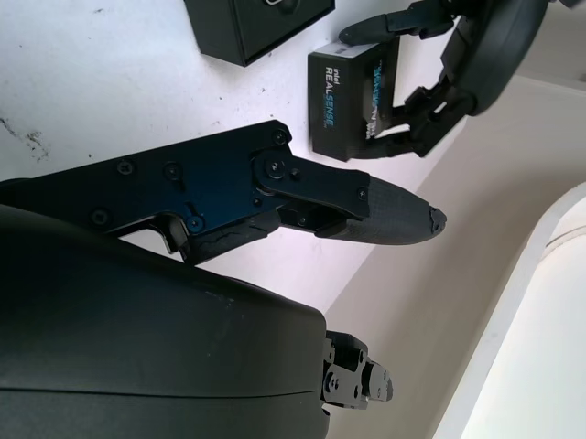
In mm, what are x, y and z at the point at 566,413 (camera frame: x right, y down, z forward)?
(478, 349, 643)

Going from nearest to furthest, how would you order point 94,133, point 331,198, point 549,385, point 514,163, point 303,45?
1. point 331,198
2. point 94,133
3. point 303,45
4. point 549,385
5. point 514,163

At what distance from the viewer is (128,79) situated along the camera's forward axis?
0.199 metres

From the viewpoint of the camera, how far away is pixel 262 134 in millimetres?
92

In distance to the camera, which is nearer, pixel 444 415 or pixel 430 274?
pixel 444 415

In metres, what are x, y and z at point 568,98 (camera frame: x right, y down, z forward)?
(0.831, -0.379, 1.107)

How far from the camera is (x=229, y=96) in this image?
26.4 cm

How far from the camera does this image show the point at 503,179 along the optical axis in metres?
0.923

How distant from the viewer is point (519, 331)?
0.725 m

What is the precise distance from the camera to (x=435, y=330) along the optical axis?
2.319 ft

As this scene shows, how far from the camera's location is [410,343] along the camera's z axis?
69.1cm

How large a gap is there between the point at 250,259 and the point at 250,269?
1.5 centimetres

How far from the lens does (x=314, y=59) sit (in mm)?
305

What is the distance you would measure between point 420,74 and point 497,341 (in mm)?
461

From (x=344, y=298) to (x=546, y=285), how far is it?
1.482ft

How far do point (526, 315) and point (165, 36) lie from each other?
2.716 ft

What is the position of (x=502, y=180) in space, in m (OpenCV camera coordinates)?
(0.519, -0.102, 0.921)

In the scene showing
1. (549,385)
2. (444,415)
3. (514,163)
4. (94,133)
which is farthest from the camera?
(514,163)

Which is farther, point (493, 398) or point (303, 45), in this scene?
point (493, 398)

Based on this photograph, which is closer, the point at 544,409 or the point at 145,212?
the point at 145,212

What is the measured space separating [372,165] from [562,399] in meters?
0.564

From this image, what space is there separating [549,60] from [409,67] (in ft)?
3.877

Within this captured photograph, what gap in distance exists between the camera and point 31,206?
0.216ft
